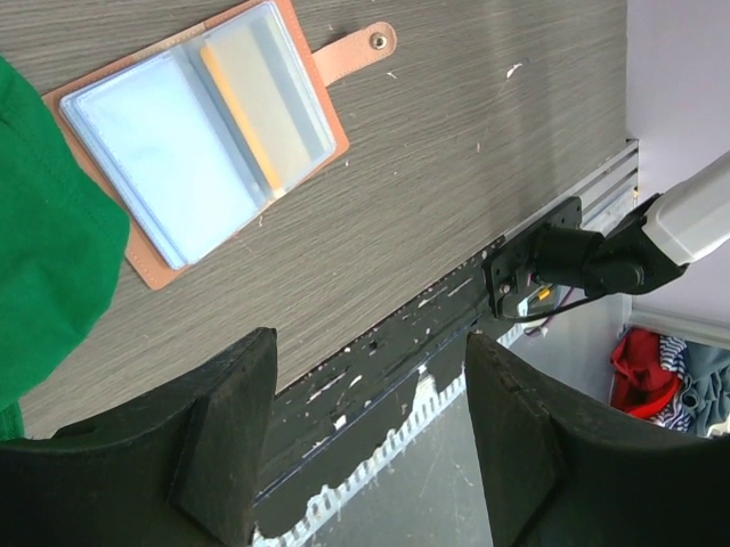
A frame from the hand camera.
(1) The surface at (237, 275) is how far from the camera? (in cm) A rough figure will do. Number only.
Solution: 30
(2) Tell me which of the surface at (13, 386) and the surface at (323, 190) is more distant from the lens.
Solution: surface at (323, 190)
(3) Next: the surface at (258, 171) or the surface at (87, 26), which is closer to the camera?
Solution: surface at (87, 26)
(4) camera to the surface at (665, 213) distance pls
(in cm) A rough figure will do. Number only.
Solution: 41
